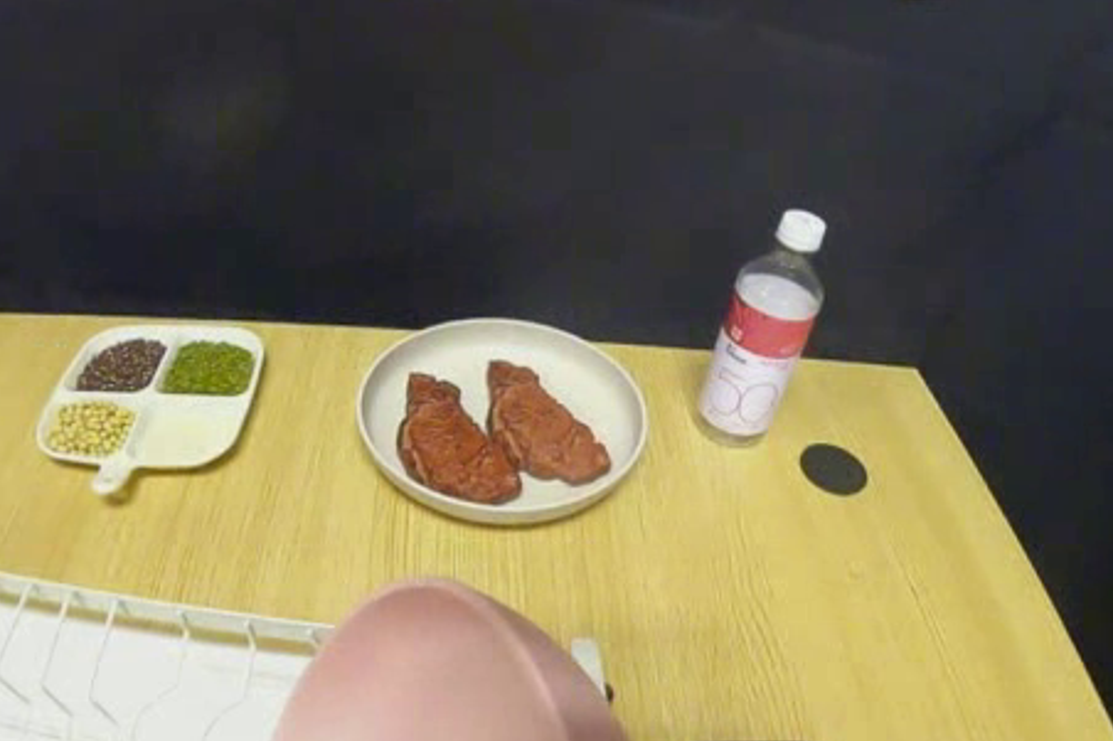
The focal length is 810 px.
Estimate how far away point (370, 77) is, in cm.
49.6
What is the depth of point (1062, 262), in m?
0.671
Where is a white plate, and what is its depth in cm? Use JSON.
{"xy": [451, 348], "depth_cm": 56.0}
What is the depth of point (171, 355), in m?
0.494
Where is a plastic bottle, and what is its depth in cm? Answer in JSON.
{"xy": [779, 291], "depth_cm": 48.2}
